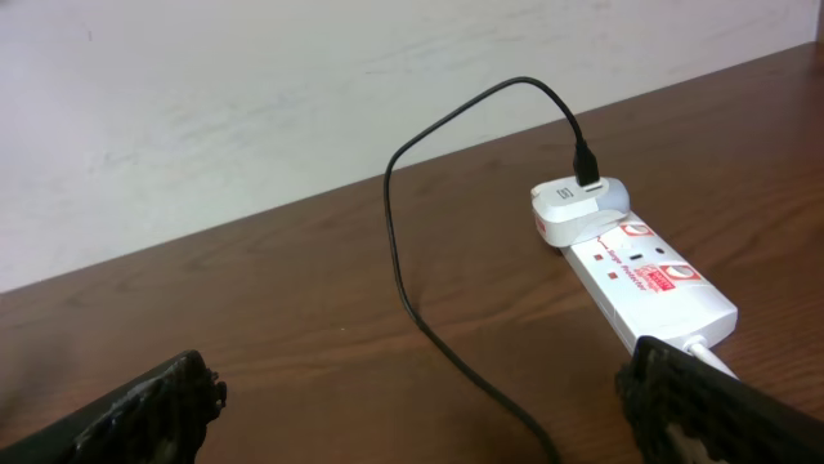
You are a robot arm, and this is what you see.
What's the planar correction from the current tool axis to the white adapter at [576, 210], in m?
In the gripper frame, pointing the fingers straight at the white adapter at [576, 210] calls for a shift of 0.126 m right and 0.047 m down.
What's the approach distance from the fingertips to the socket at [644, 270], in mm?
That'd be 175 mm.
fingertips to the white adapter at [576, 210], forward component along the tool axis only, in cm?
Approx. 22.4 cm.
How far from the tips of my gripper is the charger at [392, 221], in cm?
The fingertips are 39.4 cm from the charger at [392, 221].
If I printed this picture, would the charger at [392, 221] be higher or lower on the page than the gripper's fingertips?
The charger at [392, 221] is higher in the picture.
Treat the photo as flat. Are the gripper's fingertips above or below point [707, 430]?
The gripper's fingertips appear above point [707, 430] in the photo.
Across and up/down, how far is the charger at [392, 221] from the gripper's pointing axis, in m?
The in-plane displacement from the gripper axis to the charger at [392, 221] amounts to 0.021 m left and 0.121 m down.
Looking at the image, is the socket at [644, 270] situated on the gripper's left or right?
right
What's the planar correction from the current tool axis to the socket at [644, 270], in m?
The sideways and vertical offset from the gripper's axis to the socket at [644, 270] is 0.160 m right and 0.071 m down.
